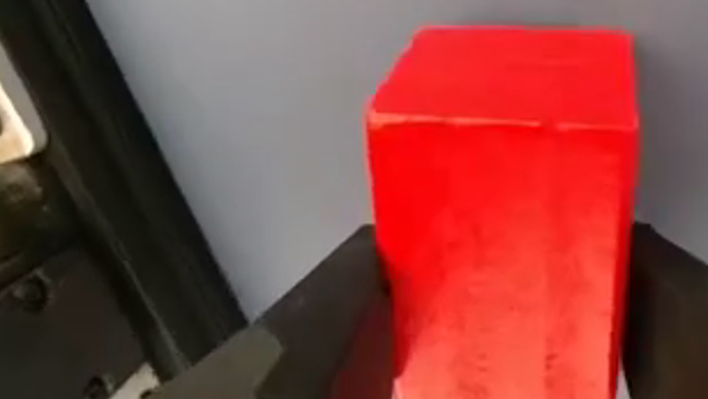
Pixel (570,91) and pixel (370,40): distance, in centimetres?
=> 4.2 cm.
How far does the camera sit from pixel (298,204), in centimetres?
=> 14.3 cm.
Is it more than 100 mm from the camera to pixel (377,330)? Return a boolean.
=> False
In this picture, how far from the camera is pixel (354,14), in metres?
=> 0.114 m.
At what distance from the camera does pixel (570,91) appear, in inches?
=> 3.2 in.
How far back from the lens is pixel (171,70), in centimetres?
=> 14.1 cm.
